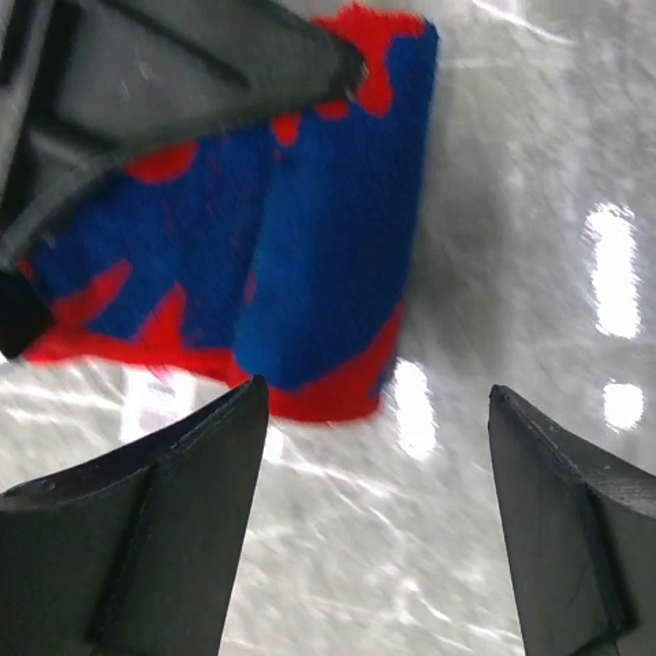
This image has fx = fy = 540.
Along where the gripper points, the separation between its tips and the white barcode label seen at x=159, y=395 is 4 centimetres.
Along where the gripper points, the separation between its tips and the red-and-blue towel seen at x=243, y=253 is 7 centimetres.
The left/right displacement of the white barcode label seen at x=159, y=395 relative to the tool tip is 10 centimetres to the left.
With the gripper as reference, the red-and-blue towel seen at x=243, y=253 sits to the left.
